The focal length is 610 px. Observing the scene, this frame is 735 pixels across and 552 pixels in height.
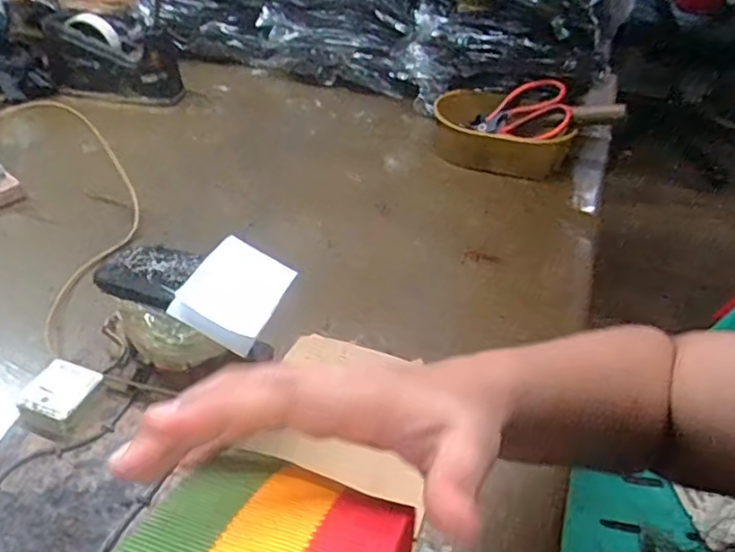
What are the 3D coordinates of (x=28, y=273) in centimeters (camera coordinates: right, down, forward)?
(-35.3, -0.2, 62.9)

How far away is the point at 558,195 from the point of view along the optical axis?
2.906 ft

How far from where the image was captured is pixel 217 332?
0.413 metres

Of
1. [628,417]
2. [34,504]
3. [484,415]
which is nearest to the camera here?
[484,415]

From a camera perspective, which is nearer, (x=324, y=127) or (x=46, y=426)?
(x=46, y=426)

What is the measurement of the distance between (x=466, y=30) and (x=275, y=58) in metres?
0.380

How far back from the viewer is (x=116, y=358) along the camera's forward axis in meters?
0.504

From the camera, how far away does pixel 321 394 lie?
204 mm

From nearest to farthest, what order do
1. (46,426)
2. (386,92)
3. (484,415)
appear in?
1. (484,415)
2. (46,426)
3. (386,92)

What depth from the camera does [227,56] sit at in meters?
1.106

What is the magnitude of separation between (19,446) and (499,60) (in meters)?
0.727

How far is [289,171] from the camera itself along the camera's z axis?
3.409 ft

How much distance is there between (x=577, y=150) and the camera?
0.891m

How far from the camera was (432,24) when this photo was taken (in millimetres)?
839

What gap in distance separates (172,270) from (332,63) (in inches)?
26.45

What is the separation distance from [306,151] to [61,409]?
684 mm

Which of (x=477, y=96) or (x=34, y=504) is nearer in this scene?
(x=34, y=504)

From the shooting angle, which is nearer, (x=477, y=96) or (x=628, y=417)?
(x=628, y=417)

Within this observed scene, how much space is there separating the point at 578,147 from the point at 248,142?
0.529 metres

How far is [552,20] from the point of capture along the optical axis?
76.5cm

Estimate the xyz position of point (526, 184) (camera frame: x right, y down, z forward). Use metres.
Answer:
(0.224, -0.129, 0.852)

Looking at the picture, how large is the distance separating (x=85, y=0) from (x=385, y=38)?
0.526 metres

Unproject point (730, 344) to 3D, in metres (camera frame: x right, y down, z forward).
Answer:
(0.227, 0.043, 0.377)
